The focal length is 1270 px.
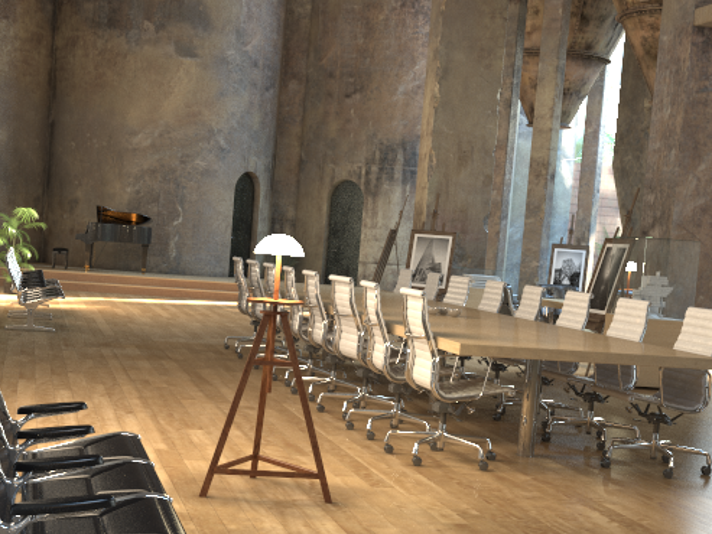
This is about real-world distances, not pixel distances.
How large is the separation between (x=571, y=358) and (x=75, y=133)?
20.7 metres

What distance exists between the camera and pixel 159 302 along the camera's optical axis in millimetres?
21682

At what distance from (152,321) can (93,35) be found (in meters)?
11.0

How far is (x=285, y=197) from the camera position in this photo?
28.7 meters

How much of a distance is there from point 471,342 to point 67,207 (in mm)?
20578

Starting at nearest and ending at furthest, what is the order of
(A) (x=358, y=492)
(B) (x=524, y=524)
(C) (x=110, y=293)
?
(B) (x=524, y=524)
(A) (x=358, y=492)
(C) (x=110, y=293)

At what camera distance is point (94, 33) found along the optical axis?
86.1 ft

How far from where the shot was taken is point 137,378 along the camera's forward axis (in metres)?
10.5

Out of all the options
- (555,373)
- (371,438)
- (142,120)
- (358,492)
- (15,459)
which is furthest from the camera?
(142,120)

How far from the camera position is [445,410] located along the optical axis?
7648mm

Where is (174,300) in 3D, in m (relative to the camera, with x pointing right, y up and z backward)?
(-3.25, -0.61, -22.46)

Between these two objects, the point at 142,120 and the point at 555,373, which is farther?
the point at 142,120

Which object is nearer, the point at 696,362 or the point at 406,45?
the point at 696,362

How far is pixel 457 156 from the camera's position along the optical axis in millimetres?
20832

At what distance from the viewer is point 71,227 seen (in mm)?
26458

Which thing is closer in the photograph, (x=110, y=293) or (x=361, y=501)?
(x=361, y=501)

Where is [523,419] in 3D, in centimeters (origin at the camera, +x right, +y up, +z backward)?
(106, -97, -812)

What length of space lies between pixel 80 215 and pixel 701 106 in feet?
50.6

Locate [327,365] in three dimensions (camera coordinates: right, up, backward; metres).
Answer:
(-0.30, -1.01, -12.93)

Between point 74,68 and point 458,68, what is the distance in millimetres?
9520

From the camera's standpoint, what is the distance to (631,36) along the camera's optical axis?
63.1 ft

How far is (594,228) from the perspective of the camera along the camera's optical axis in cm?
2563

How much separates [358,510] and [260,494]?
512mm
